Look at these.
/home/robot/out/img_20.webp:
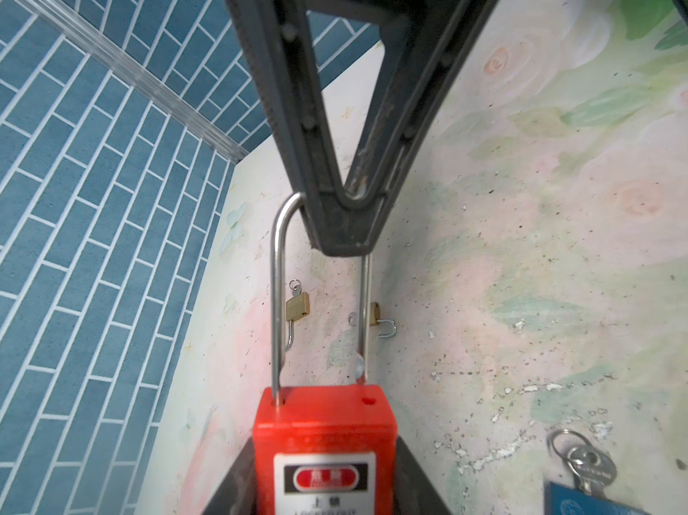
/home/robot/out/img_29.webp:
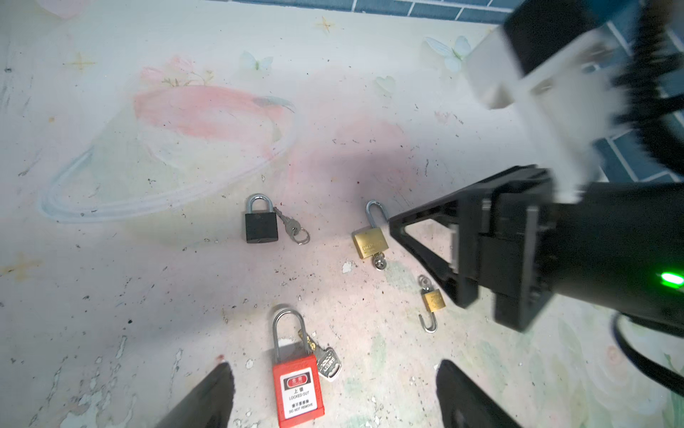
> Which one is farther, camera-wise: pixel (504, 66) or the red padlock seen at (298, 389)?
the red padlock seen at (298, 389)
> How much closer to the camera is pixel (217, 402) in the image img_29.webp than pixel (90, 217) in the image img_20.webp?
441 mm
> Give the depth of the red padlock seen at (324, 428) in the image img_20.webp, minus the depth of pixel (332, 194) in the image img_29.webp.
-222 mm
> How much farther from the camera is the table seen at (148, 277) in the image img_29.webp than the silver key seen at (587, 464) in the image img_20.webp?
63 mm
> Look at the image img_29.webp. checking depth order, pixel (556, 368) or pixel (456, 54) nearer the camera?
pixel (556, 368)
